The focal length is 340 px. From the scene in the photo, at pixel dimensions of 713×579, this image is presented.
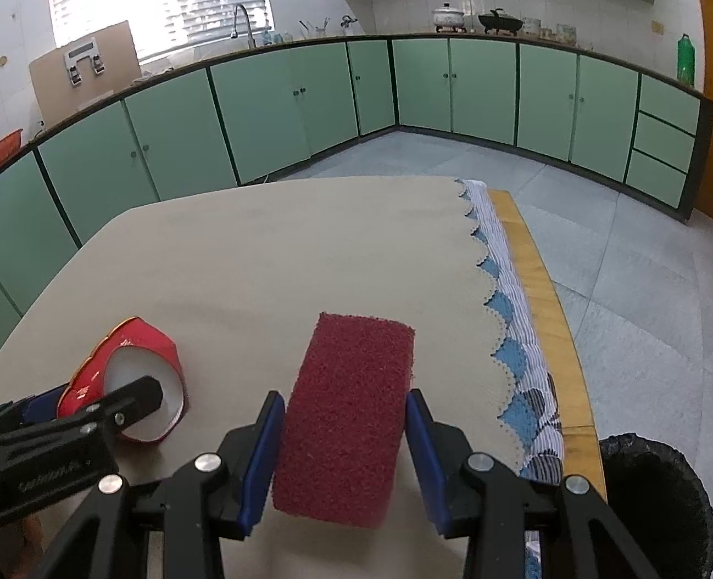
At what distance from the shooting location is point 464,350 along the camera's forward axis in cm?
16.9

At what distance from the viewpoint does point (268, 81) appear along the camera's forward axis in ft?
4.833

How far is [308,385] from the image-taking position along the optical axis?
116 mm

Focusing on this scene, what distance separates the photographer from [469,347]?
0.558 ft

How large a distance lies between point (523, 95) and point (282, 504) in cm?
214.3

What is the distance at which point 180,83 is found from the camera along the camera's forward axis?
116.3cm

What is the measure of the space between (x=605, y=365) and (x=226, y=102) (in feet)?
5.970

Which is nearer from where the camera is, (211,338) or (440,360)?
(440,360)

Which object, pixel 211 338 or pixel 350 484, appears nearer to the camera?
pixel 350 484

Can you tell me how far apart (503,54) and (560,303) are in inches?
78.77

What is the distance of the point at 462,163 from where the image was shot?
1708 mm

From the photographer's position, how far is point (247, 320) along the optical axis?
0.687 ft

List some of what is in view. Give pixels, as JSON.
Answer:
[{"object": "black-lined bin", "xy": [657, 507]}]

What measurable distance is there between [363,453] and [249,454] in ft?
0.129

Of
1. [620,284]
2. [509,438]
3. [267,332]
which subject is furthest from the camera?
[620,284]

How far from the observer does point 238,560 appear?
0.099m

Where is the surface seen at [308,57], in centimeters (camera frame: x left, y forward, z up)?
(25.3, 156.4, 132.0)

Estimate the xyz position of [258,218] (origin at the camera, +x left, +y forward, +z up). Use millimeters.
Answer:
(96, 317, 71)
